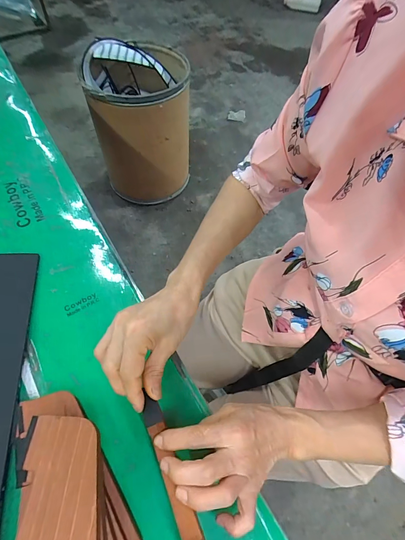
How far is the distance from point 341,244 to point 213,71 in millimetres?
2326

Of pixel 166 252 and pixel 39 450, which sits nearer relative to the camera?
pixel 39 450

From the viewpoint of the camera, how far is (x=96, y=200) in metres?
1.335

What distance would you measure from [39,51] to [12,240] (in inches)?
97.41

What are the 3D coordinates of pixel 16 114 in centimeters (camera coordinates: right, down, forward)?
(-37.8, -31.5, 59.8)

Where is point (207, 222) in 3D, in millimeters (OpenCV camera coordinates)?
(6, -56, 349)

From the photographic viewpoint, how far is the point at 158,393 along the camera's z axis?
0.897 feet

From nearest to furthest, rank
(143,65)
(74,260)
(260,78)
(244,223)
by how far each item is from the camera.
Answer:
1. (244,223)
2. (74,260)
3. (143,65)
4. (260,78)

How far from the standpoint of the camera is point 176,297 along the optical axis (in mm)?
285

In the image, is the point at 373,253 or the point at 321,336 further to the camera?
the point at 321,336

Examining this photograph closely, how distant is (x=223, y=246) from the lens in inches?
13.18

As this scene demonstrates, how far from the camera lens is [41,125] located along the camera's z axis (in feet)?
1.798

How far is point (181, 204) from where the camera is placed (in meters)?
1.362

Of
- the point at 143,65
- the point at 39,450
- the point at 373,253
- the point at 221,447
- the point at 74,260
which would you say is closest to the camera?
the point at 373,253

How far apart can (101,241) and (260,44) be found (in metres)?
2.530

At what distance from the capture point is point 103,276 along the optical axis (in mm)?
401

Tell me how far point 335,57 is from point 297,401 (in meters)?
0.390

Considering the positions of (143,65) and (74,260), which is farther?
(143,65)

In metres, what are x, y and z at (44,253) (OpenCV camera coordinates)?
(-0.222, -0.024, 0.414)

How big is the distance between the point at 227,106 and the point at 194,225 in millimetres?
958

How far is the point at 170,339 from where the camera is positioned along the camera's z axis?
10.86 inches

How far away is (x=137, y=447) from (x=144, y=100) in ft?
3.196

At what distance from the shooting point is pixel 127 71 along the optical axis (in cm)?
112.7
